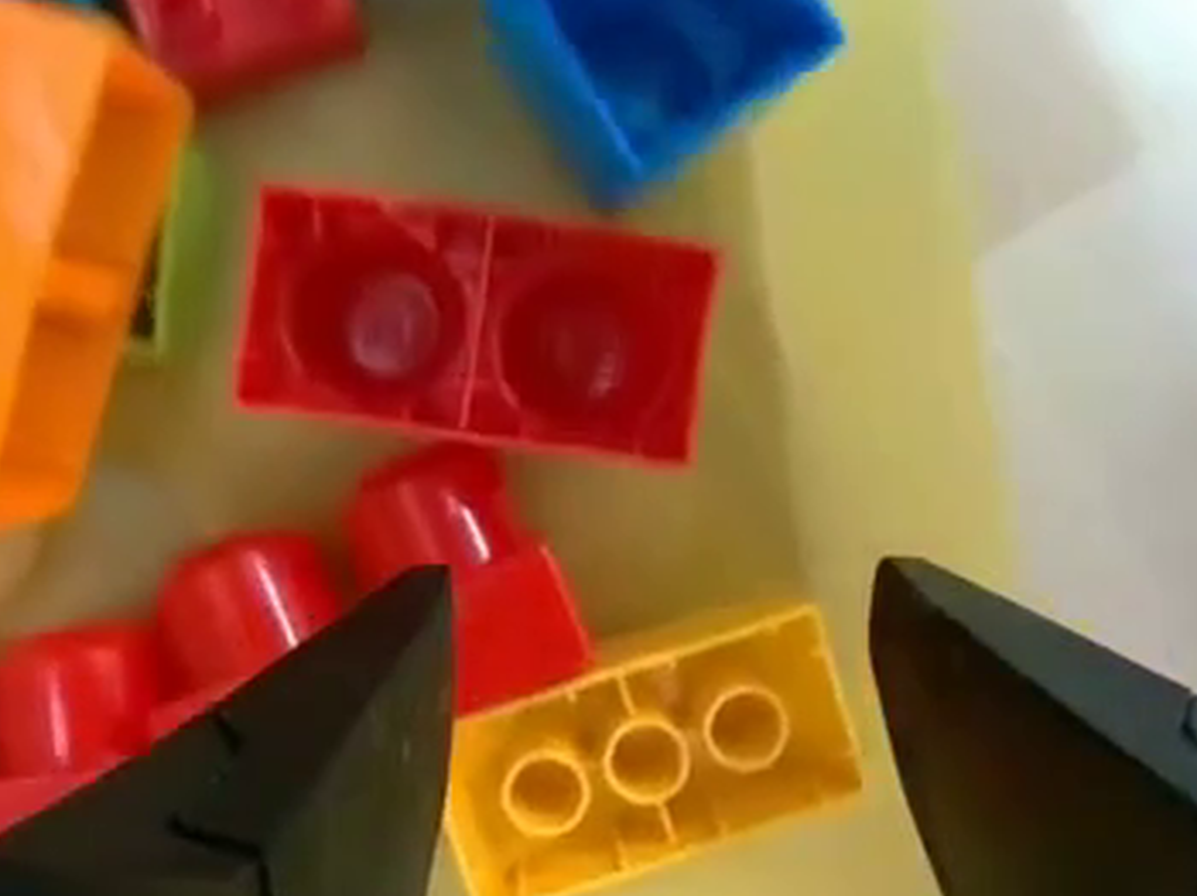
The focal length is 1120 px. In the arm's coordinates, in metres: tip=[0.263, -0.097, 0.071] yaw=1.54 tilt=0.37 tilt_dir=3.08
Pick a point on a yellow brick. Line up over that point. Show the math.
Yellow brick: pixel (641, 750)
Where the gripper would land: (639, 552)
Gap right in the picture: about 0.000 m
Gap up in the picture: about -0.028 m
Picture right, in the arm's axes = (cos(yaw), sin(yaw)) = (cos(1.54), sin(1.54)) = (0.031, 1.000)
Picture up, in the arm's axes = (-sin(yaw), cos(yaw)) = (-1.000, 0.031)
Move = gap right * picture right + gap up * picture up = 0.000 * (0.031, 1.000) + (-0.028) * (-1.000, 0.031) = (0.028, -0.001) m
New position = tip + move = (0.263, -0.097) + (0.028, -0.001) = (0.291, -0.098) m
Length of the move = sqrt(0.028^2 + (-0.001)^2) = 0.028 m
Lined up before moving (within 0.02 m)? 0.028 >= 0.02, so no
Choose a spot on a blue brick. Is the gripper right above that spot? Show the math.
Blue brick: pixel (658, 15)
Where the gripper would land: (639, 552)
Gap right in the picture: about 0.001 m
Gap up in the picture: about 0.081 m
Picture right, in the arm's axes = (cos(yaw), sin(yaw)) = (cos(1.54), sin(1.54)) = (0.031, 1.000)
Picture up, in the arm's axes = (-sin(yaw), cos(yaw)) = (-1.000, 0.031)
Move = gap right * picture right + gap up * picture up = 0.001 * (0.031, 1.000) + 0.081 * (-1.000, 0.031) = (-0.081, 0.004) m
New position = tip + move = (0.263, -0.097) + (-0.081, 0.004) = (0.182, -0.093) m
Length of the move = sqrt((-0.081)^2 + 0.004^2) = 0.081 m
Lined up (within 0.02 m)? 0.081 >= 0.02, so no
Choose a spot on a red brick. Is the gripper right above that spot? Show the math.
Red brick: pixel (480, 323)
Where the gripper would land: (639, 552)
Gap right in the picture: about -0.024 m
Gap up in the picture: about 0.034 m
Picture right, in the arm's axes = (cos(yaw), sin(yaw)) = (cos(1.54), sin(1.54)) = (0.031, 1.000)
Picture up, in the arm's axes = (-sin(yaw), cos(yaw)) = (-1.000, 0.031)
Move = gap right * picture right + gap up * picture up = -0.024 * (0.031, 1.000) + 0.034 * (-1.000, 0.031) = (-0.035, -0.023) m
New position = tip + move = (0.263, -0.097) + (-0.035, -0.023) = (0.228, -0.120) m
Length of the move = sqrt((-0.035)^2 + (-0.023)^2) = 0.042 m
Lined up (within 0.02 m)? 0.042 >= 0.02, so no
